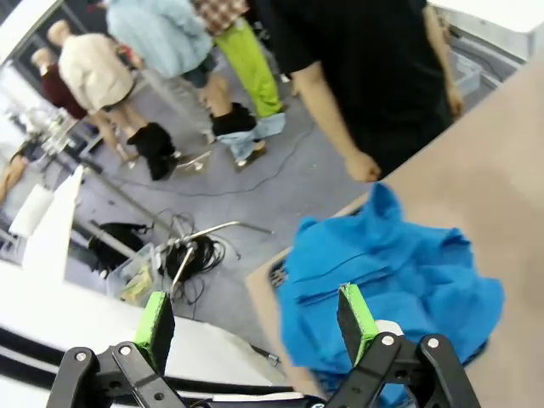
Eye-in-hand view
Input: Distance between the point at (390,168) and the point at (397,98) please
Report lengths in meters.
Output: 0.219 m.
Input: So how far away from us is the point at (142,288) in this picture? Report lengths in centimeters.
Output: 190.9 cm.
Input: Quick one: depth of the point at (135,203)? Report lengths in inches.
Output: 60.4 in.
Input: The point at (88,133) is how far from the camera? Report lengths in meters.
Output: 4.107 m.
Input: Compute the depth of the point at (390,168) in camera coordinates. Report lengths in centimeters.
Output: 84.2 cm.
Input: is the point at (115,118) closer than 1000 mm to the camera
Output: No.
